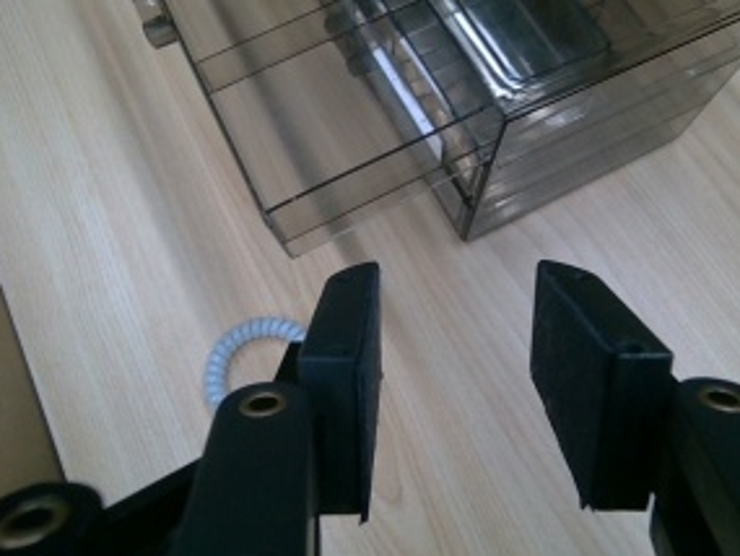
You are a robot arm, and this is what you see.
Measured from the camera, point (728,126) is 291 mm away.
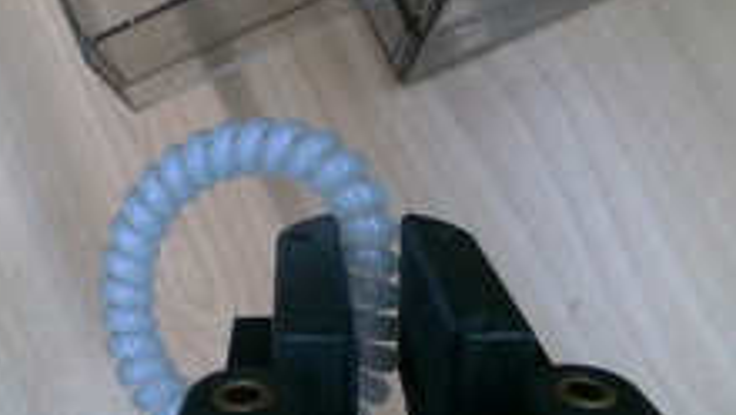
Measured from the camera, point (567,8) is 242 mm away.
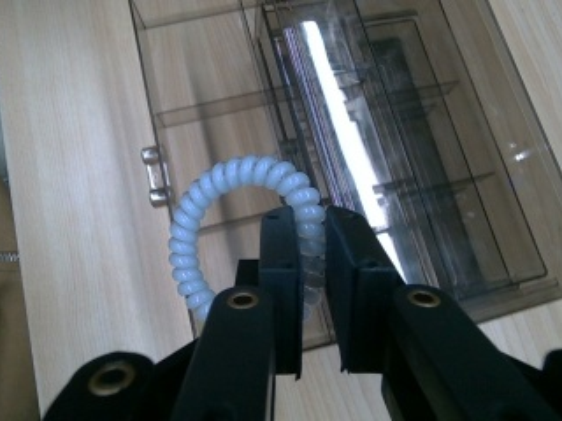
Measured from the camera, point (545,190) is 223 mm away.
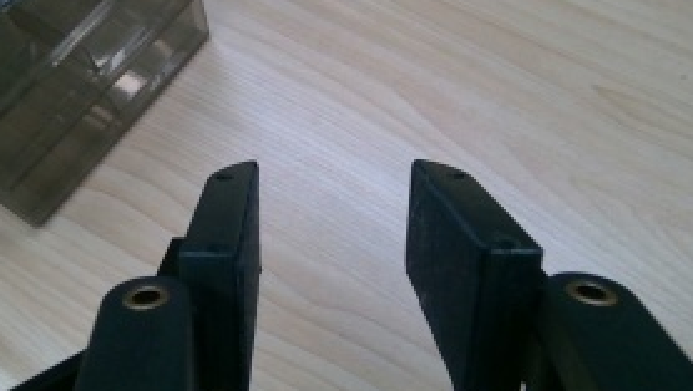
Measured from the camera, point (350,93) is 278 mm away.
